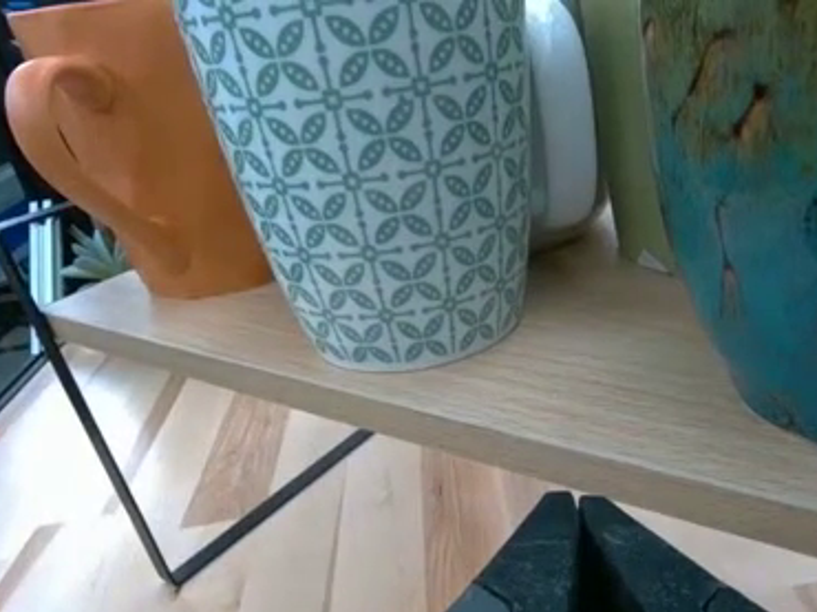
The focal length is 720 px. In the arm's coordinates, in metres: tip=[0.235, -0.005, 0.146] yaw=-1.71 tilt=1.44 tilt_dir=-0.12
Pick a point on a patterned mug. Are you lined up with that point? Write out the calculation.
Patterned mug: pixel (365, 91)
Spot straight below the gripper: below the image
Offset right in the image ≈ -0.030 m
Offset up in the image ≈ 0.059 m
Image right, in the arm's axes = (cos(yaw), sin(yaw)) = (cos(-1.71), sin(-1.71)) = (-0.139, -0.990)
Image up, in the arm's axes = (-sin(yaw), cos(yaw)) = (0.990, -0.139)
Move = offset right * image right + offset up * image up = -0.030 * (-0.139, -0.990) + 0.059 * (0.990, -0.139) = (0.063, 0.021) m
Goal = tip + move = (0.235, -0.005) + (0.063, 0.021) = (0.298, 0.016) m
Length of the move = sqrt(0.063^2 + 0.021^2) = 0.066 m
Lined up (within 0.02 m)? 0.066 >= 0.02, so no
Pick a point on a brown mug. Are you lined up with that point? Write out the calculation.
Brown mug: pixel (111, 124)
Spot straight below the gripper: below the image
Offset right in the image ≈ -0.115 m
Offset up in the image ≈ 0.124 m
Image right, in the arm's axes = (cos(yaw), sin(yaw)) = (cos(-1.71), sin(-1.71)) = (-0.139, -0.990)
Image up, in the arm's axes = (-sin(yaw), cos(yaw)) = (0.990, -0.139)
Move = offset right * image right + offset up * image up = -0.115 * (-0.139, -0.990) + 0.124 * (0.990, -0.139) = (0.139, 0.097) m
Goal = tip + move = (0.235, -0.005) + (0.139, 0.097) = (0.374, 0.092) m
Length of the move = sqrt(0.139^2 + 0.097^2) = 0.169 m
Lined up (within 0.02 m)? 0.169 >= 0.02, so no
